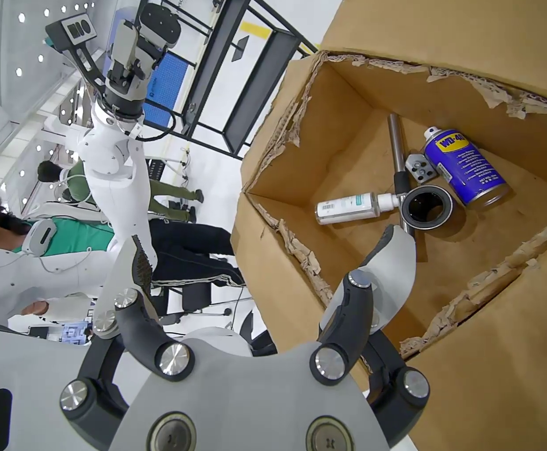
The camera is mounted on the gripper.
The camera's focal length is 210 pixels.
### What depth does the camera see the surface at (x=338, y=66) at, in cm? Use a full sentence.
Along the camera's viewing axis, the surface at (x=338, y=66) is 27.0 cm out.

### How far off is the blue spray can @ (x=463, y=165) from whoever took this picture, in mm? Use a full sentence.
The depth of the blue spray can @ (x=463, y=165) is 236 mm.

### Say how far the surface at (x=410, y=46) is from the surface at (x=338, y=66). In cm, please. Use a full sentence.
From the surface at (x=410, y=46) to the surface at (x=338, y=66) it is 11.2 cm.

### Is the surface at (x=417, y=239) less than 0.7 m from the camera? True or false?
true

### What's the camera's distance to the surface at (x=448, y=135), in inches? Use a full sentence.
The depth of the surface at (x=448, y=135) is 9.9 in.

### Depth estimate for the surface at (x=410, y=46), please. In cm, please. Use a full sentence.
The range from the camera to the surface at (x=410, y=46) is 17.8 cm.

